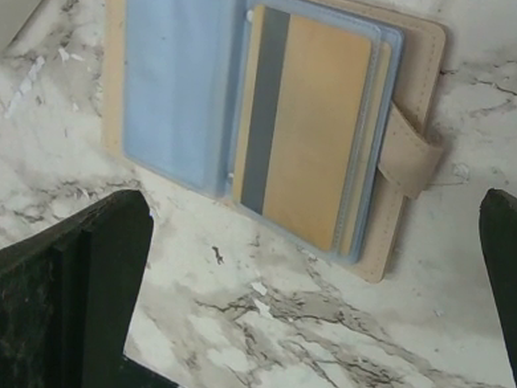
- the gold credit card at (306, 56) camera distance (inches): 8
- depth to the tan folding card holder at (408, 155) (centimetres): 20
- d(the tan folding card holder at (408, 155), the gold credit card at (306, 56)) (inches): 2
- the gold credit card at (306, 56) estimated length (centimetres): 8
